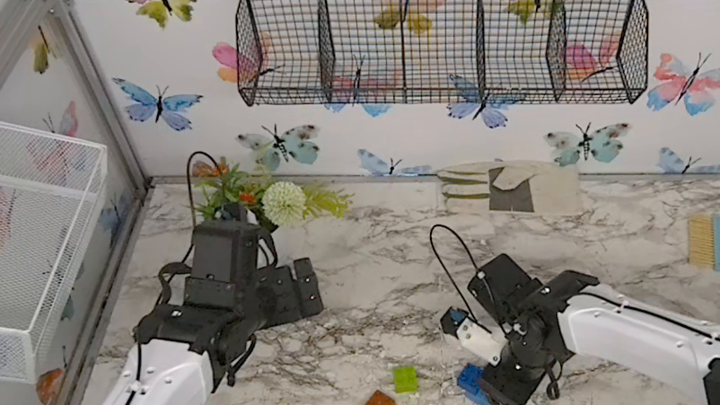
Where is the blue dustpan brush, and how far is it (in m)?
(715, 242), 1.140 m
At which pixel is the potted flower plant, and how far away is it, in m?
(271, 202), 0.976 m
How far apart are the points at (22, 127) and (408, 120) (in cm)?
60.5
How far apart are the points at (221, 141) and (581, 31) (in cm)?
64.5
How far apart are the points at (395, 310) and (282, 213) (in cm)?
23.1
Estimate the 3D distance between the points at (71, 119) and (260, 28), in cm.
34.9
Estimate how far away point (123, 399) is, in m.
0.51
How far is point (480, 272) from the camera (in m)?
0.77
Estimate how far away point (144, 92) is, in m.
1.13
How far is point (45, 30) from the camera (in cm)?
98.8
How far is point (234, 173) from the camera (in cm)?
99.1
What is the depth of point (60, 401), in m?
1.01
